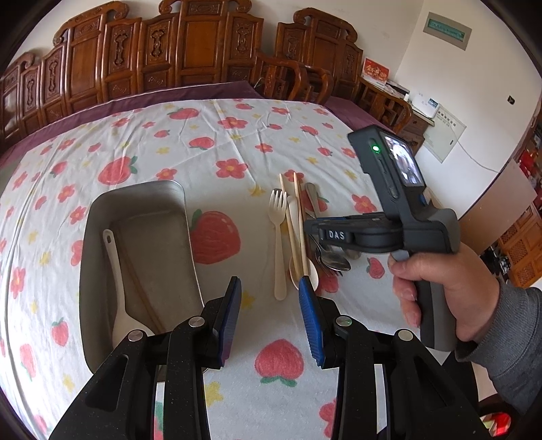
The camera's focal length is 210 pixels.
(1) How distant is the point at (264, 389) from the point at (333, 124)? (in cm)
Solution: approximately 66.1 cm
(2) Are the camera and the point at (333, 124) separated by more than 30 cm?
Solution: yes
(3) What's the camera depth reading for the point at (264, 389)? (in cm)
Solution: approximately 16.1 cm
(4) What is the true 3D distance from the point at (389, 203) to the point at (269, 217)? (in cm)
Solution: approximately 17.4 cm
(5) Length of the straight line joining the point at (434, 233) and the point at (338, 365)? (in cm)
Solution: approximately 10.8 cm
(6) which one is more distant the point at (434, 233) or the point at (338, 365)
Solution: the point at (434, 233)
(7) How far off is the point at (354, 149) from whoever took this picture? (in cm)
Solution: approximately 15.5 cm
